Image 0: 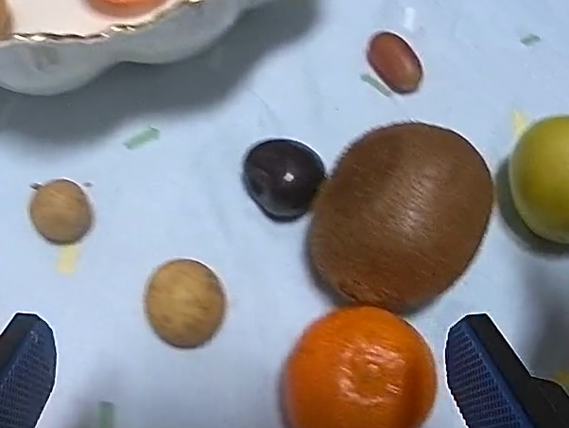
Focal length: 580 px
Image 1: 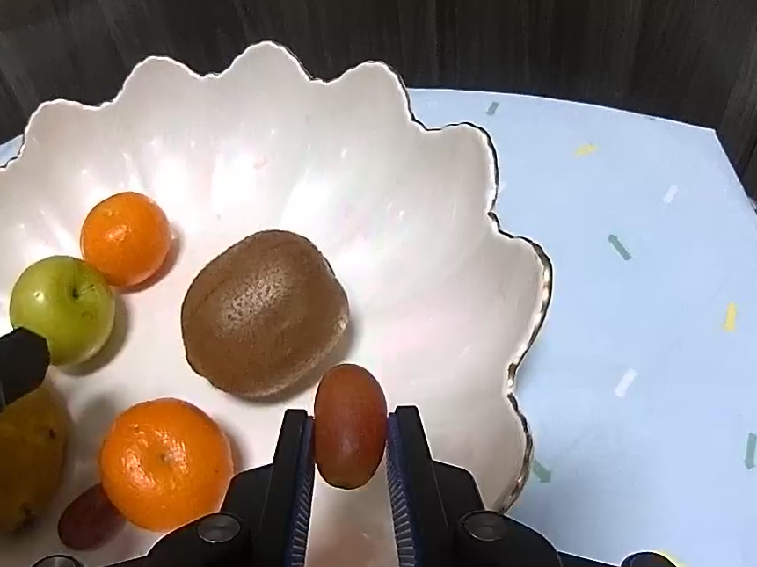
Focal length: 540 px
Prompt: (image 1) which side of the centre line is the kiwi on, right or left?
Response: left

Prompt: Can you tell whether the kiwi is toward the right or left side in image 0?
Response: right

